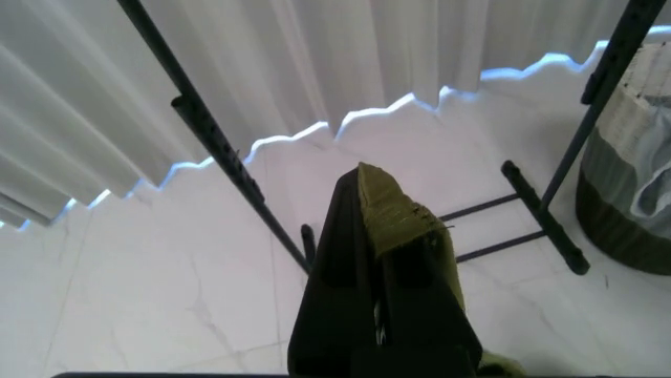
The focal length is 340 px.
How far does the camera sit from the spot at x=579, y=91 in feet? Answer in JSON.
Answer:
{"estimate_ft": 4.2}
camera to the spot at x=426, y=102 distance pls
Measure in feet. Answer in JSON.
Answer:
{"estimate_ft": 4.5}
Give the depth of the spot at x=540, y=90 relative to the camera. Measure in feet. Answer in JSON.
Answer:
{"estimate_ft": 4.3}
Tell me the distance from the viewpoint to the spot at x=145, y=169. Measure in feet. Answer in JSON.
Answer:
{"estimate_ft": 4.5}
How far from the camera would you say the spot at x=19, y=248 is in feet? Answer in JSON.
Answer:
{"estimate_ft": 4.6}
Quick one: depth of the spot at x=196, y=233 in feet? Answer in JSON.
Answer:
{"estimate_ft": 4.1}
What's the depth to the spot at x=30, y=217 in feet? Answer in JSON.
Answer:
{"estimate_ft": 4.6}
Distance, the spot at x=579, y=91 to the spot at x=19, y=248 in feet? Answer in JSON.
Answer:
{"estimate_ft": 7.6}
